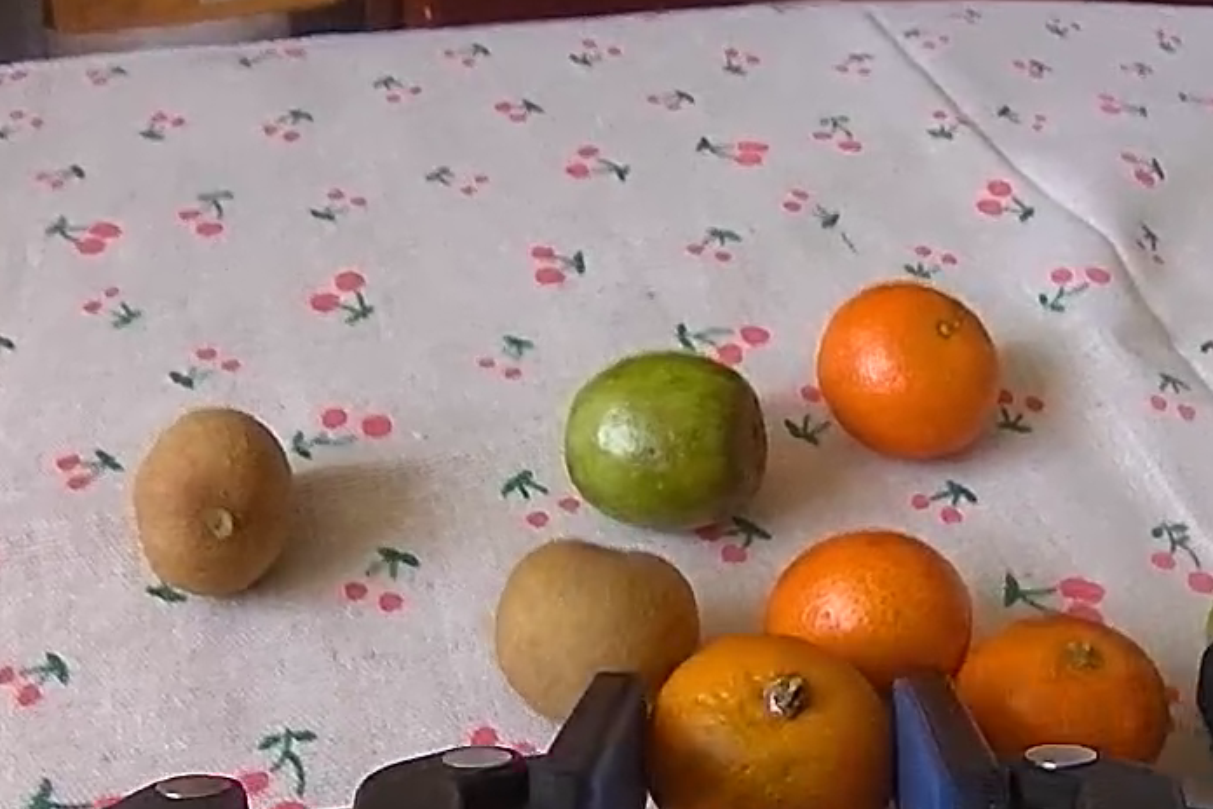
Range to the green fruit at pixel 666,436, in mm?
Around 203mm.

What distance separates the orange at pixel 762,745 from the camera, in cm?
Around 13.7cm.

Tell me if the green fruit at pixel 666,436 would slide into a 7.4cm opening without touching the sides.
Yes.

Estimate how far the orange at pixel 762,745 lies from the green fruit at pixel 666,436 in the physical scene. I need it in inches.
Around 2.9in.

